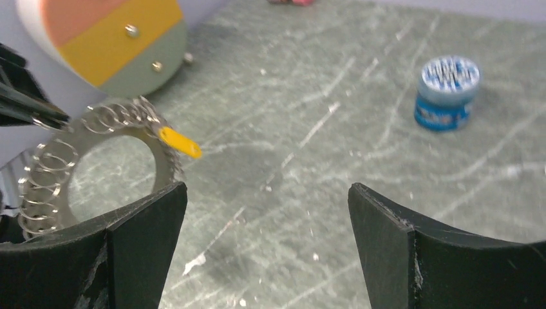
- Would tapping the round blue jar from the right move it closer to the middle of the image?
- Yes
- Which way, right or left, should the round blue jar be pushed, as seen from the camera, to bring it to the middle of the picture?
- Left
- If pixel rows were numbered from the bottom of the photo upward, which of the yellow-tagged key @ (x=175, y=140) or the round blue jar would sit on a higher-numbered row?
- The round blue jar
- Which side should I shove the yellow-tagged key @ (x=175, y=140) from, left or right, so it slides out of the frame across the more distant side edge?
- Left
- Ranked by vertical place in the image, with rank 1 nearest the top edge, which of the yellow-tagged key @ (x=175, y=140) or the round blue jar has the lower-numbered rank?
- The round blue jar
